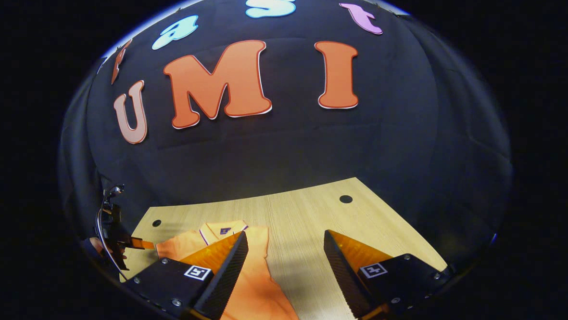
Query: Judging from the image, how far is pixel [174, 170] from pixel [211, 110]?
A: 90 cm B: 44 cm C: 63 cm D: 31 cm
Result: D
Query: Is pixel [174, 170] nearer to the camera than pixel [200, 74], or the other way round?
A: pixel [174, 170] B: pixel [200, 74]
Result: B
Query: Is the distance from the camera to pixel [372, 174] smaller than the distance from the camera to pixel [378, 111]?
A: Yes B: No
Result: B
Query: distance from camera to pixel [287, 268]?
A: 8 cm B: 28 cm C: 15 cm D: 4 cm
Result: B
Query: how far apart pixel [372, 174] and pixel [183, 113]
A: 181 cm B: 83 cm
Result: B
